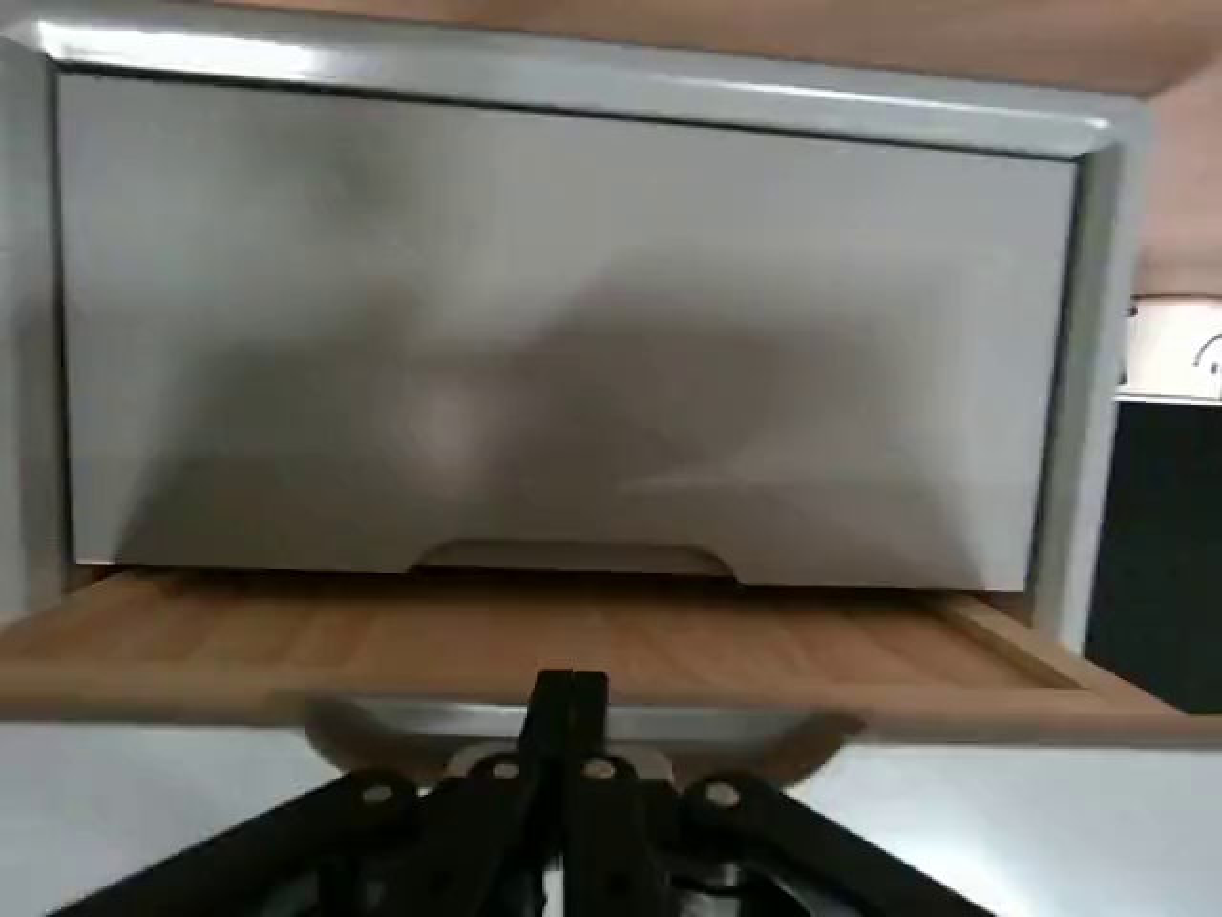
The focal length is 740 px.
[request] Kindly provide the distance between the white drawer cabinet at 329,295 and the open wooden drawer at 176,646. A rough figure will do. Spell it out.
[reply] Eleven centimetres
